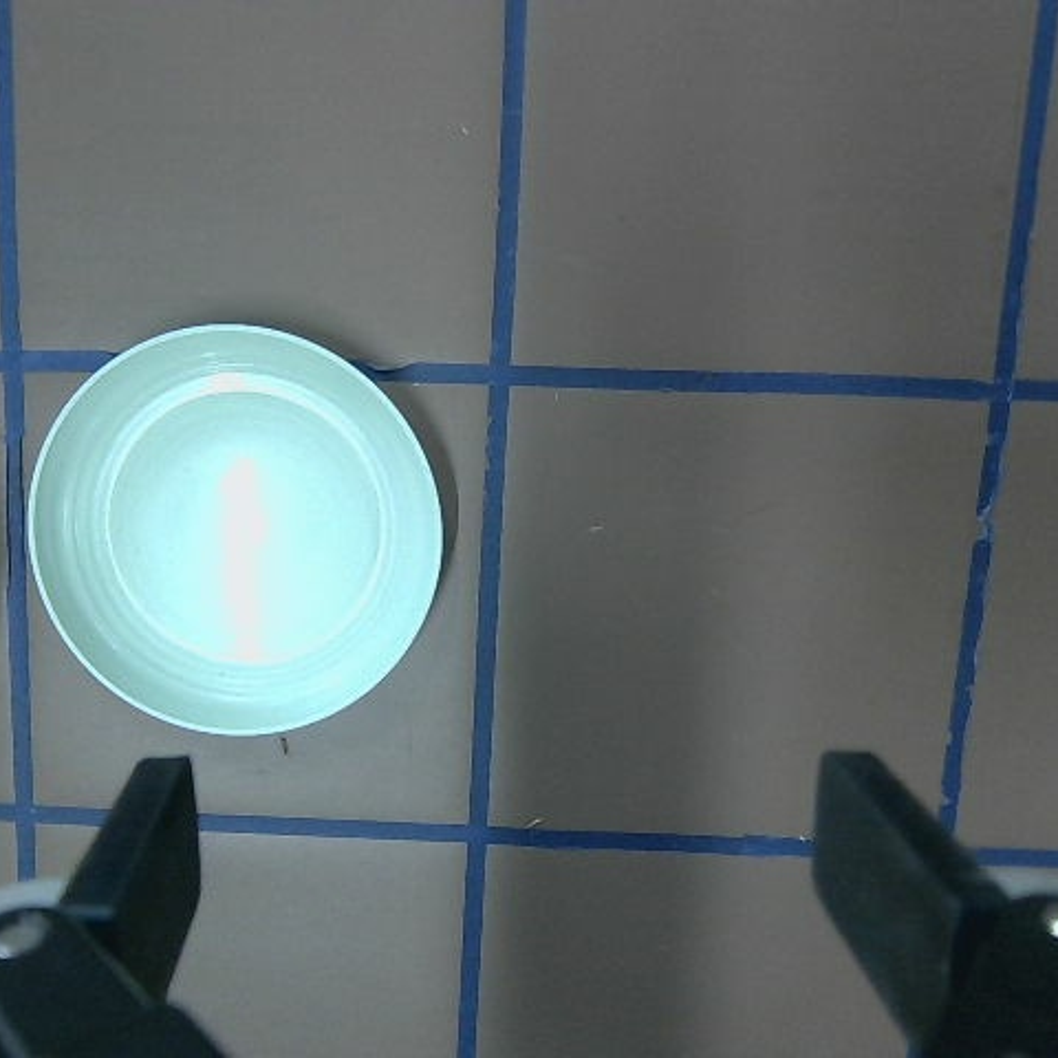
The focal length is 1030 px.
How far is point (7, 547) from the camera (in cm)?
52.1
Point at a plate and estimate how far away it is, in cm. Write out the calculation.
Pixel: (232, 527)
Opposite edges: (86, 382), (381, 677)
Size in pixels = √((381 - 86)² + (677 - 382)²) = 417 px
True size ≈ 19.9 cm
Distance = focal length × true size / size in pixels = 1030 × 19.9 / 417 = 49.2 cm
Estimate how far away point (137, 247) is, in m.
0.494
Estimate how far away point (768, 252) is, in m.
0.486
